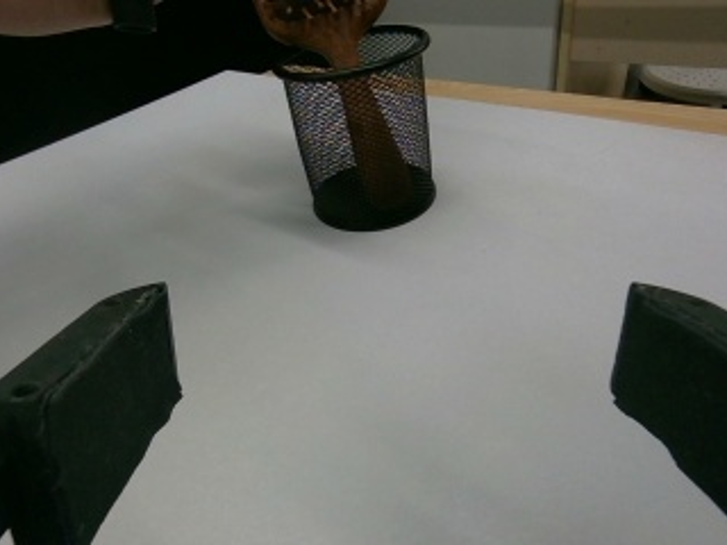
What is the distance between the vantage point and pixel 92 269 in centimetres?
31.9

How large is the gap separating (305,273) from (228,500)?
0.440 feet

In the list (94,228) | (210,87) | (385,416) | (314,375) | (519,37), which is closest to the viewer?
(385,416)

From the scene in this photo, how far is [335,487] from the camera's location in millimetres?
178

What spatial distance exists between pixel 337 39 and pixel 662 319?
0.866 ft

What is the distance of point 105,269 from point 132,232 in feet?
0.14

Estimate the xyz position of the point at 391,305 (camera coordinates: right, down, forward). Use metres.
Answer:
(0.014, 0.017, 0.251)

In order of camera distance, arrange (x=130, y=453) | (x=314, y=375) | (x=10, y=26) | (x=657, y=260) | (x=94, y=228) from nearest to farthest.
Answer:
(x=130, y=453), (x=314, y=375), (x=657, y=260), (x=10, y=26), (x=94, y=228)

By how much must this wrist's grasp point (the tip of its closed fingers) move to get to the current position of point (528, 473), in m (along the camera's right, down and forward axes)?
(0.052, 0.063, 0.060)

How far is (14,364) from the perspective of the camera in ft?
0.83

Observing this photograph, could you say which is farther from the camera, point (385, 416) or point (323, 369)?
point (323, 369)

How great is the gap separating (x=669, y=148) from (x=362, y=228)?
0.21 metres

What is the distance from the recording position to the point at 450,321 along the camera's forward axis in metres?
0.24

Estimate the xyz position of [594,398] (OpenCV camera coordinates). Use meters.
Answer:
(0.089, 0.049, 0.193)

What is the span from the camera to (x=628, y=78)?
1.82 metres

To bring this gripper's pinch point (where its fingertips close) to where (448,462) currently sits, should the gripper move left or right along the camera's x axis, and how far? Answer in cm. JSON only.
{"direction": "right", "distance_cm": 2.5}

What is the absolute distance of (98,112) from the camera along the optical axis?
96.5 cm

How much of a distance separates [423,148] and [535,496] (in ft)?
0.66

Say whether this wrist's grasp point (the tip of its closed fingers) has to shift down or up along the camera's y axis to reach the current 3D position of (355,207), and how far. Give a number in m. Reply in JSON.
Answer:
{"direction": "up", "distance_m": 0.046}

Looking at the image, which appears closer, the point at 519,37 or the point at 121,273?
the point at 121,273

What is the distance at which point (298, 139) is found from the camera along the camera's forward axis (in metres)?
0.30

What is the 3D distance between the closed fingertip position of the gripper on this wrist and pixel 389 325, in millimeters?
129

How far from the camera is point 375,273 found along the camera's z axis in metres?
0.27

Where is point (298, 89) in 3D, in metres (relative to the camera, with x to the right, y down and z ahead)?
(-0.035, -0.098, 0.263)

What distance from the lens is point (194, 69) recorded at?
1130mm

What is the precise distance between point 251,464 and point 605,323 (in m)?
0.16
